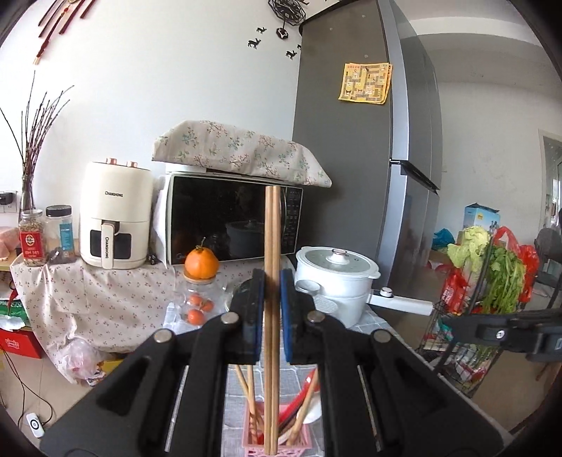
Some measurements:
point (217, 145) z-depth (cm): 52.7
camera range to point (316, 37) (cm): 87.4
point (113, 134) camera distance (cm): 60.3
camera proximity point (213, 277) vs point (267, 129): point (213, 277)
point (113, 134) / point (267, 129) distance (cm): 70.5
